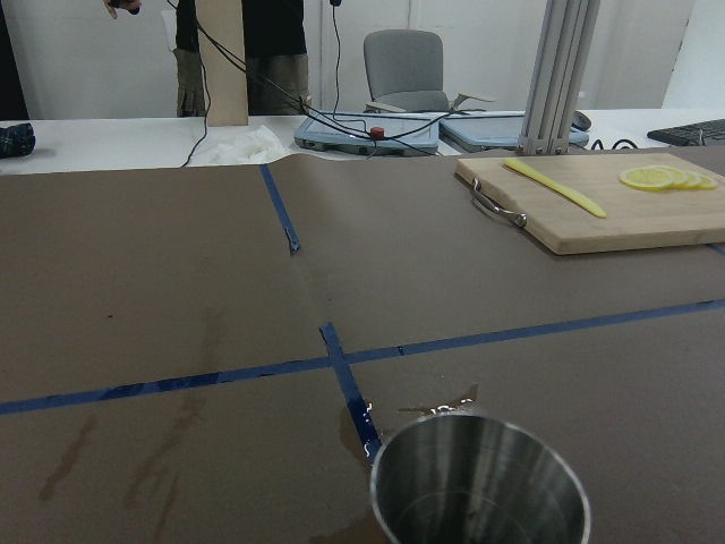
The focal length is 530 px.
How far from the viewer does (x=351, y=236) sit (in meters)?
0.500

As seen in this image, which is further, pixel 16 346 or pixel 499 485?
pixel 16 346

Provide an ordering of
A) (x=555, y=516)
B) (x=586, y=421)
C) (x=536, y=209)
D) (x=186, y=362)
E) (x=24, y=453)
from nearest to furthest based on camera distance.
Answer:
(x=555, y=516) → (x=24, y=453) → (x=586, y=421) → (x=186, y=362) → (x=536, y=209)

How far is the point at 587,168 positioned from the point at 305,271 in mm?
421

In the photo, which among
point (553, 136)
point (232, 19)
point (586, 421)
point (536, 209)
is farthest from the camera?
point (232, 19)

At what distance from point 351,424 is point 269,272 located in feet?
0.587

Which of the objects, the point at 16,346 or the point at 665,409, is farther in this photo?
the point at 16,346

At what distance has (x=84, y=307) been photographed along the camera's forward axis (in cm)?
37.7

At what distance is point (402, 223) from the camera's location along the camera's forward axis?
1.746ft

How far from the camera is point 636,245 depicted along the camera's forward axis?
0.498 meters

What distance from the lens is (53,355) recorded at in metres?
0.331

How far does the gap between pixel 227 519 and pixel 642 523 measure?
0.634 feet

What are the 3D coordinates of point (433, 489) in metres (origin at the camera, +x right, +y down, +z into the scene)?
(0.020, 0.062, 0.153)

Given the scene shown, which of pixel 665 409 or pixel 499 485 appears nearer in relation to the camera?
pixel 499 485

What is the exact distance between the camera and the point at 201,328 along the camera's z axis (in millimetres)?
363

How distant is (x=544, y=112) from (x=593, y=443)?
1.775 ft

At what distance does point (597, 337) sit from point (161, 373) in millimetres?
296

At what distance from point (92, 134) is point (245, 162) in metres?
0.407

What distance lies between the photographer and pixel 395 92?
7.301ft

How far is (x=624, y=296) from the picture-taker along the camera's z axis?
1.404 feet

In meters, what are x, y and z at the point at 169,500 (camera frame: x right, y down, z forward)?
(-0.090, 0.105, 0.245)

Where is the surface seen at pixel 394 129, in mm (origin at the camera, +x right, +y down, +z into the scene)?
(68, -312, 1131)

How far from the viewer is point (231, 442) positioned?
0.277 m
